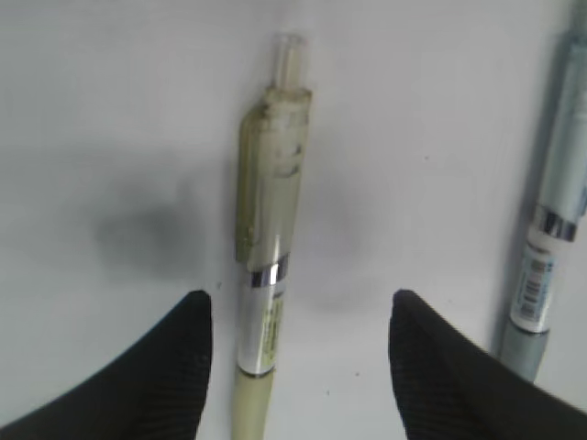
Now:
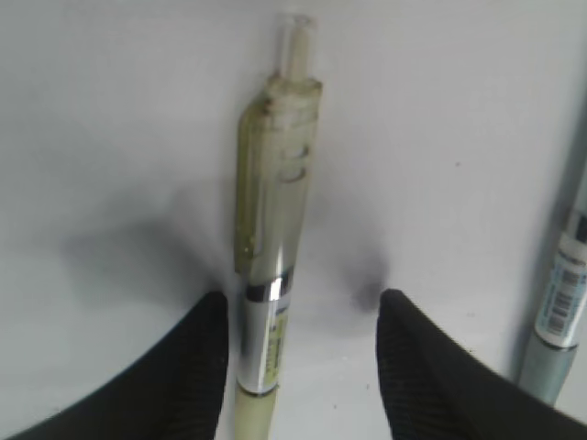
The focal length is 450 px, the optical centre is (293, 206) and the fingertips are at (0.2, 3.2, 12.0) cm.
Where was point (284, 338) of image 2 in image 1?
[280, 322]
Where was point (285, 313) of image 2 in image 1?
[281, 298]
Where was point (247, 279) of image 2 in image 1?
[246, 266]
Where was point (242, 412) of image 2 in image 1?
[242, 393]
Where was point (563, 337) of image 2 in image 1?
[535, 323]
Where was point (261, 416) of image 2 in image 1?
[260, 397]
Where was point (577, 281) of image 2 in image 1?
[544, 269]
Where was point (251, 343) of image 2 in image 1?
[251, 325]
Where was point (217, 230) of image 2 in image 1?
[221, 215]
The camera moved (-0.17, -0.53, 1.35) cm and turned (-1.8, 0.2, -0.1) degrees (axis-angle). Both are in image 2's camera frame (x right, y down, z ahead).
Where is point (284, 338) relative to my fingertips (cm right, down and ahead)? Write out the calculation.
In image 1: (280, 322)
Lens distortion: small
With the camera's turn undone = (280, 322) rotated by (1.8, -0.2, 0.1) degrees = (278, 307)
Disparity in y = 307 - 338 = -31 px
Pixels from centre = 307 - 206 = 101 px
Depth = (focal length · move down - pixels from centre · move ahead) / disparity = (450 · (-0.53) - 101 · 1.35) / (-31) = (-238.5 - 136.35) / (-31) = -374.85 / (-31) = 12.1 cm
Right of the camera = (x - centre x) · depth / focal length = (284 - 293) · 12.1 / 450 = -0.2 cm
Down from the camera = (y - centre y) · depth / focal length = (338 - 206) · 12.1 / 450 = 3.5 cm
From the fingertips = (right, down, depth) - fingertips = (-0.2, 3.5, 12.1) - (0.2, 3.2, 12.0) = (-0.4, 0.3, 0.1) cm
Is that point where the fingertips would close? yes
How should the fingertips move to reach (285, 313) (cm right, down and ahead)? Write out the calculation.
In image 1: (281, 298)
Lens distortion: small
With the camera's turn undone = (281, 298) rotated by (1.8, -0.2, 0.1) degrees = (279, 283)
Disparity in y = 283 - 313 = -30 px
Pixels from centre = 283 - 206 = 77 px
Depth = (focal length · move down - pixels from centre · move ahead) / disparity = (450 · (-0.53) - 77 · 1.35) / (-30) = (-238.5 - 103.95) / (-30) = -342.45 / (-30) = 11.4 cm
Right of the camera = (x - centre x) · depth / focal length = (285 - 293) · 11.4 / 450 = -0.2 cm
Down from the camera = (y - centre y) · depth / focal length = (313 - 206) · 11.4 / 450 = 2.7 cm
From the fingertips = (right, down, depth) - fingertips = (-0.2, 2.7, 11.4) - (0.2, 3.2, 12.0) = (-0.4, -0.5, -0.6) cm
Is that point where the fingertips would close? yes
